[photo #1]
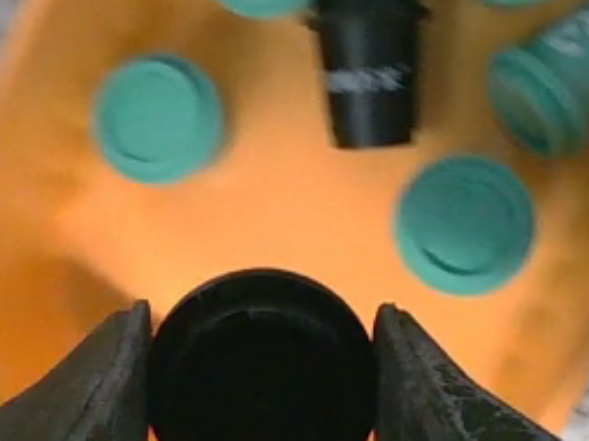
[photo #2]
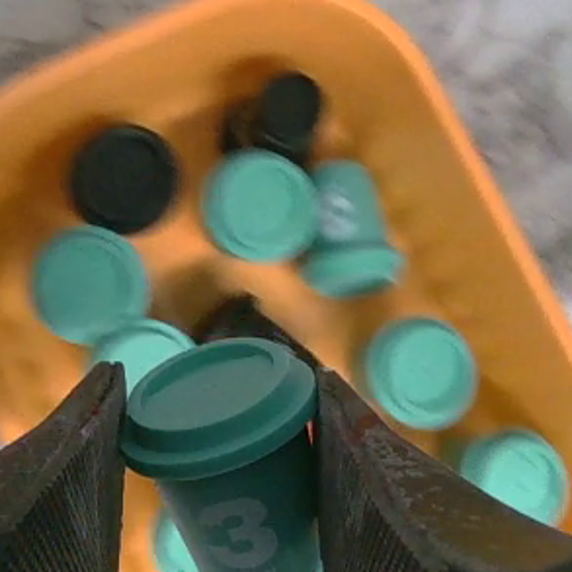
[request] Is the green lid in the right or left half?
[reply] left
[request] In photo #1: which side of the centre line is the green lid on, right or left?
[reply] right
